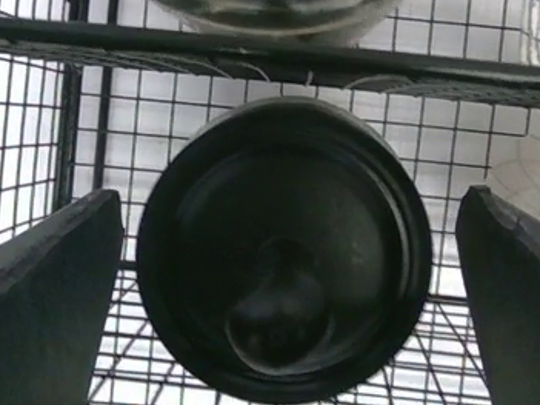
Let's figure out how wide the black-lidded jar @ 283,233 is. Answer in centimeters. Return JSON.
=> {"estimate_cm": 6.1}
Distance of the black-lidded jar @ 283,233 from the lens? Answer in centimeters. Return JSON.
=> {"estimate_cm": 13.1}
